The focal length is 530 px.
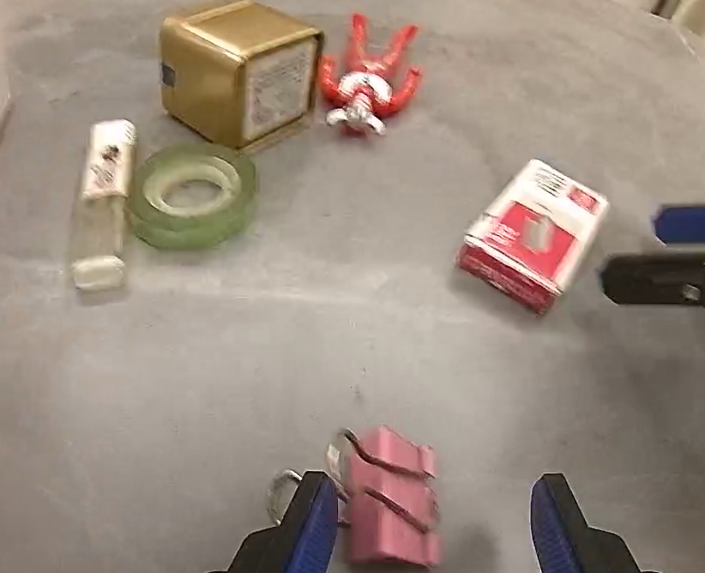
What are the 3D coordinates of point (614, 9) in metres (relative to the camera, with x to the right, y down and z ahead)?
(0.286, -0.334, 0.498)

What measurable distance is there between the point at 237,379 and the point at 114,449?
4.0 cm

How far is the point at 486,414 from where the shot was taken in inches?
5.87

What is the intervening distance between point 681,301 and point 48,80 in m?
0.309

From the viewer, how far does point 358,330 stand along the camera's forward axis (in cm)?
16.2

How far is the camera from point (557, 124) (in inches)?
10.57

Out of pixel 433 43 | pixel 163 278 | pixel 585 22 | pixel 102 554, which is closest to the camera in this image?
pixel 102 554

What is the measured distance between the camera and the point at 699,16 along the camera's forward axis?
1.413 meters

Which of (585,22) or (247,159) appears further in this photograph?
(585,22)

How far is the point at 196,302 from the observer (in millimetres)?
160

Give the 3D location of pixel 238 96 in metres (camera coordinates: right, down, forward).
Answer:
(-0.043, -0.070, 0.183)

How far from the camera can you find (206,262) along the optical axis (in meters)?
0.171

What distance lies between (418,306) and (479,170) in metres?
0.087

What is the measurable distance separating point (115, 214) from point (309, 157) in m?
0.082

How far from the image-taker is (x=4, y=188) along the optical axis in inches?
7.16

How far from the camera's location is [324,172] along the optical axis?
20.7 cm

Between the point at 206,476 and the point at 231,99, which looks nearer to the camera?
the point at 206,476

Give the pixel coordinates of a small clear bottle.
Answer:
(99, 218)
